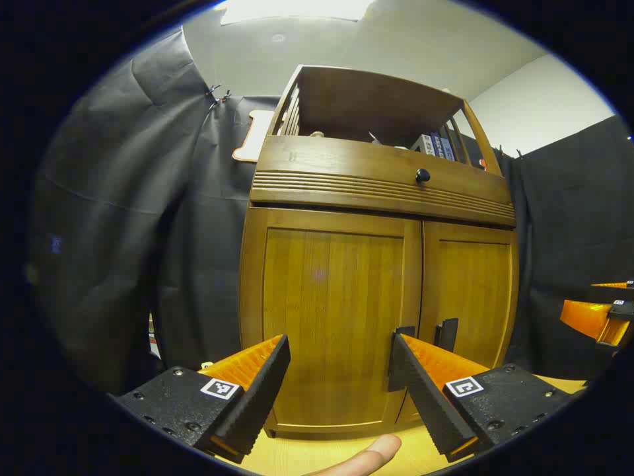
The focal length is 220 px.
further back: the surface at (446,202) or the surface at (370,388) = The surface at (446,202).
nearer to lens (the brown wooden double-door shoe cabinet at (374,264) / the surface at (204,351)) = The brown wooden double-door shoe cabinet at (374,264).
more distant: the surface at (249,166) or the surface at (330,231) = The surface at (249,166).
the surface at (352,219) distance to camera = 28 cm.
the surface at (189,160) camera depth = 57 cm.
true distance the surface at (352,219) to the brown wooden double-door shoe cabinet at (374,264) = 8 cm.
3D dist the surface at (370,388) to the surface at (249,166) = 77 cm.
